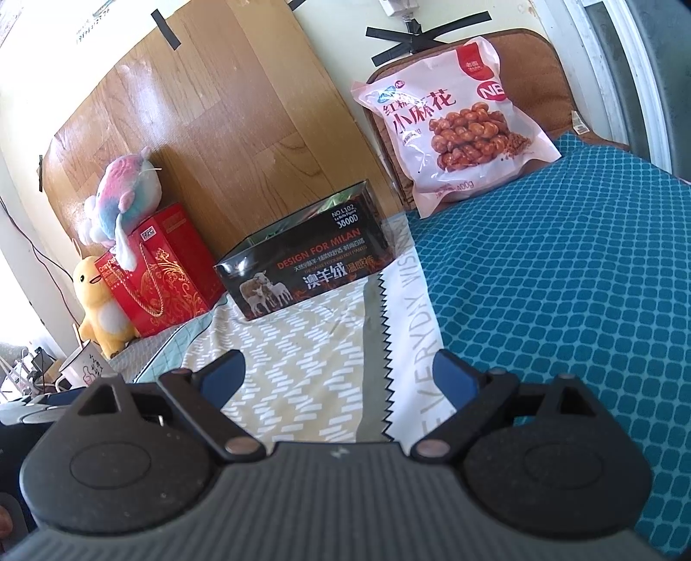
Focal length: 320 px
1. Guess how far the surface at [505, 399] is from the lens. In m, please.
0.070 metres
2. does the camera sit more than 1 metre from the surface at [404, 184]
no
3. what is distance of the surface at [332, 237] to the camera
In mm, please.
342 millimetres
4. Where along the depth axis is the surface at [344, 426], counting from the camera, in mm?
187 millimetres
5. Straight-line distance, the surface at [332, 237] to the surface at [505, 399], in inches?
11.3 inches
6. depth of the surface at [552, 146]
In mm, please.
340 millimetres
